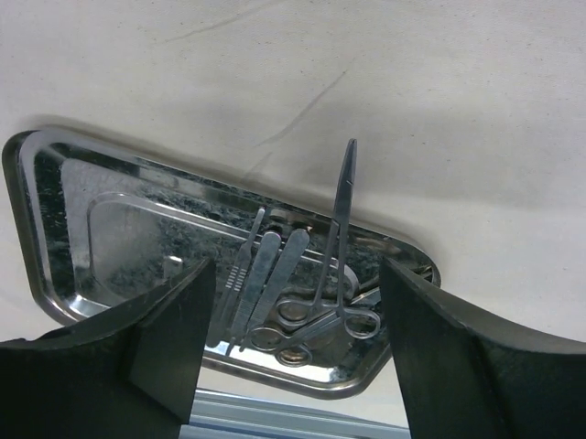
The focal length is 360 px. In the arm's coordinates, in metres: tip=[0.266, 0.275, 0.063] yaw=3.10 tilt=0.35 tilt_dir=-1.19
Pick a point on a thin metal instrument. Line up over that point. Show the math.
Thin metal instrument: at (222, 313)
Where the gripper would land: (311, 211)
Offset right in the picture ≈ -0.061 m
Offset up in the picture ≈ -0.088 m
Picture right, in the arm's axes = (cos(yaw), sin(yaw)) = (cos(3.10), sin(3.10)) = (-0.999, 0.042)
Picture up, in the arm's axes = (-sin(yaw), cos(yaw)) = (-0.042, -0.999)
Move = offset right × picture right + offset up × picture up = -0.061 × (-0.999, 0.042) + (-0.088) × (-0.042, -0.999) = (0.065, 0.085) m
Goal = tip + move = (0.266, 0.275) + (0.065, 0.085) = (0.331, 0.360) m
Distance to move = √(0.065² + 0.085²) = 0.107 m
Lined up before the move (within 0.02 m)? 0.107 ≥ 0.02, so no
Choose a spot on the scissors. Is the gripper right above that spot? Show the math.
Scissors: at (316, 306)
Where the gripper would land: (311, 211)
Offset right in the picture ≈ 0.003 m
Offset up in the picture ≈ -0.073 m
Picture right, in the arm's axes = (cos(yaw), sin(yaw)) = (cos(3.10), sin(3.10)) = (-0.999, 0.042)
Picture up, in the arm's axes = (-sin(yaw), cos(yaw)) = (-0.042, -0.999)
Move = offset right × picture right + offset up × picture up = 0.003 × (-0.999, 0.042) + (-0.073) × (-0.042, -0.999) = (0.000, 0.073) m
Goal = tip + move = (0.266, 0.275) + (0.000, 0.073) = (0.266, 0.348) m
Distance to move = √(0.000² + 0.073²) = 0.073 m
Lined up (within 0.02 m)? 0.073 ≥ 0.02, so no
